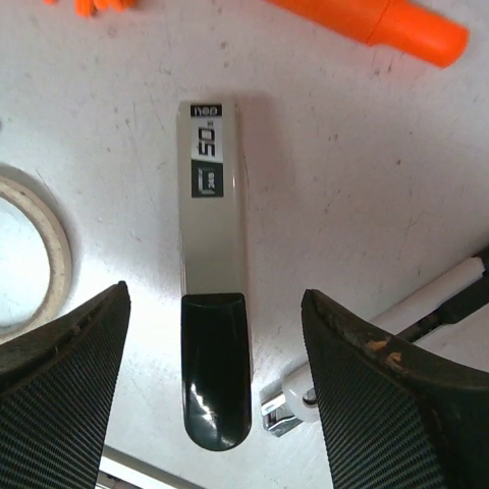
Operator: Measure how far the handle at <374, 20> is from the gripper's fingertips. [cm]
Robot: roughly 13.2 centimeters
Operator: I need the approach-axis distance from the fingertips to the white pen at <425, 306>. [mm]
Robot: roughly 25 millimeters
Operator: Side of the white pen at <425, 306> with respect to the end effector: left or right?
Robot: right
